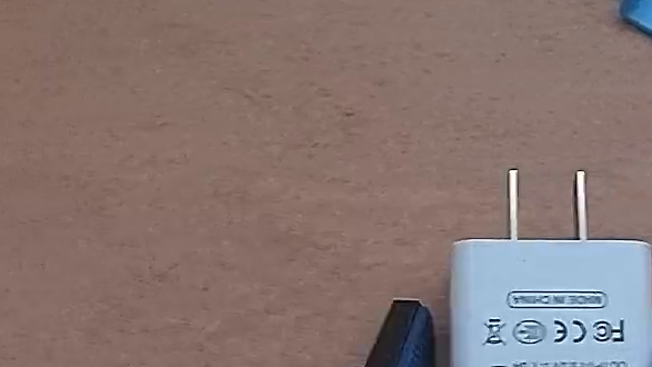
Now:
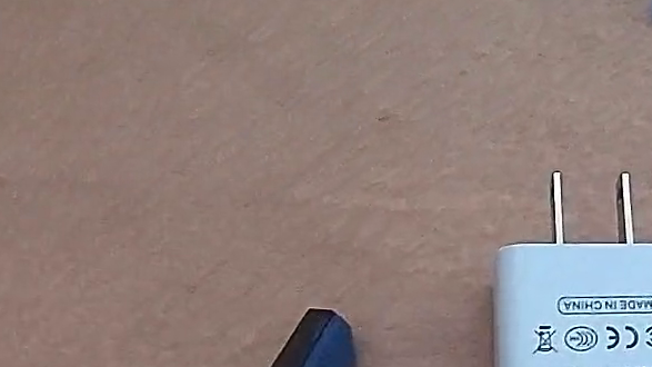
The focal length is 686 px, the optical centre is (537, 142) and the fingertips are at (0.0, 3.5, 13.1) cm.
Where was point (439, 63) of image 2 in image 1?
[402, 61]
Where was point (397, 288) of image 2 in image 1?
[356, 281]
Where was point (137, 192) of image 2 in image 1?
[107, 184]
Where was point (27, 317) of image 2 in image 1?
out of view
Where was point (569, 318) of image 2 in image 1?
[519, 312]
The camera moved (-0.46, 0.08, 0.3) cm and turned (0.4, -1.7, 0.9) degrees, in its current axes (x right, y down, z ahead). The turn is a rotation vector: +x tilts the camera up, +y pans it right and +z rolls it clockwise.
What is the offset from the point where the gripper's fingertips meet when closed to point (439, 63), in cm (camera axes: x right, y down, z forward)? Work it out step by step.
In image 1: (402, 61)
Lens distortion: too large to triangulate
Estimated depth ~ 15.0 cm
Right of the camera = (x - centre x) * depth / focal length = (439 - 537) * 15.0 / 686 = -2.1 cm
Down from the camera = (y - centre y) * depth / focal length = (63 - 142) * 15.0 / 686 = -1.7 cm
Offset = (right, down, depth) - fingertips = (-2.1, -1.7, 15.0) - (0.0, 3.5, 13.1) = (-2.1, -5.2, 1.9) cm
If I closed now, would that point be between the fingertips? no
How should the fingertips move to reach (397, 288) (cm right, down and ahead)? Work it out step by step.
In image 1: (356, 281)
Lens distortion: too large to triangulate
Estimated depth ~ 12.8 cm
Right of the camera = (x - centre x) * depth / focal length = (397 - 537) * 12.8 / 686 = -2.6 cm
Down from the camera = (y - centre y) * depth / focal length = (288 - 142) * 12.8 / 686 = 2.7 cm
Offset = (right, down, depth) - fingertips = (-2.6, 2.7, 12.8) - (0.0, 3.5, 13.1) = (-2.6, -0.8, -0.3) cm
If I closed now, would that point be between the fingertips? maybe
